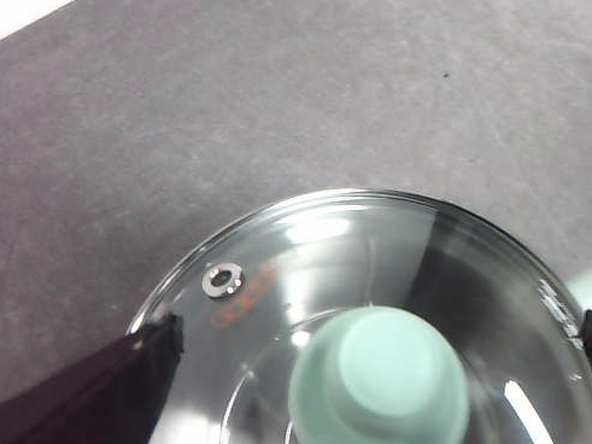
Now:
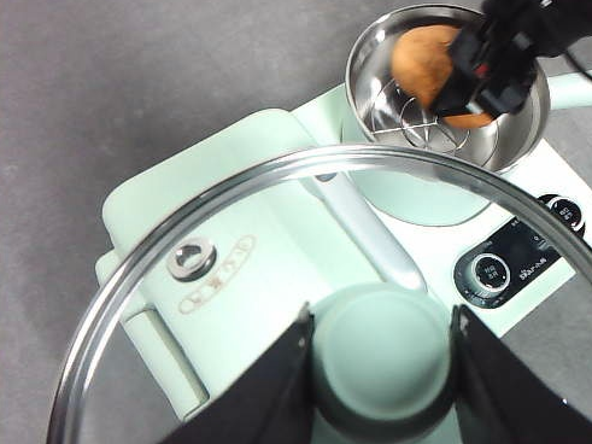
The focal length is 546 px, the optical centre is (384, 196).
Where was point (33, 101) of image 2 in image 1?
out of view
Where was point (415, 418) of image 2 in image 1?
moved
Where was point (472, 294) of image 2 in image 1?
out of view
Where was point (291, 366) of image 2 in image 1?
on the gripper
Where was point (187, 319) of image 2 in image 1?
out of view
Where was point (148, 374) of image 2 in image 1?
out of view
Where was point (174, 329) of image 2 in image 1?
out of view
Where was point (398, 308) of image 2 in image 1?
moved
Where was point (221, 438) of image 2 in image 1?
on the gripper
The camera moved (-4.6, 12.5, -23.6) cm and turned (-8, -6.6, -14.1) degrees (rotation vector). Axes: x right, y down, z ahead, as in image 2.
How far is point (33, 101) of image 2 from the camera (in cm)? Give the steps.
Match in image 1: out of view, so can't triangulate
Depth by eye ≈ 51.8 cm
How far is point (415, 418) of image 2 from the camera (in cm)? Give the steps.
Match in image 1: it moved, so can't triangulate
Depth by eye ≈ 9.8 cm
